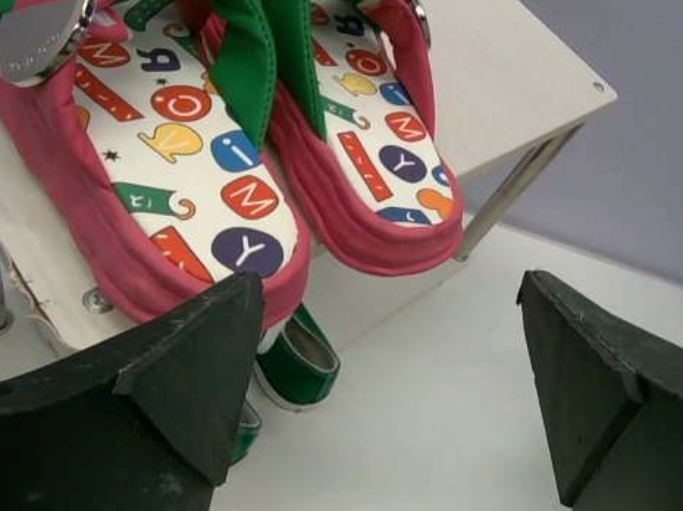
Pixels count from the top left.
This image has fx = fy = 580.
If the flip-flop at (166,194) and the green sneaker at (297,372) were slid sideways until both sat on one line of sight from the camera, which would be hidden behind the other, the green sneaker or the flip-flop?
[A] the flip-flop
[B] the green sneaker

[B] the green sneaker

Suppose a depth sensor read the flip-flop as exactly as far away as the green sneaker, and the reading for the green sneaker was accurate. Was the reading for the flip-flop too low or too high?
[A] too high
[B] too low

[A] too high

Would the flip-flop survive a crop that discards the right half of the image?
[A] yes
[B] no

[A] yes

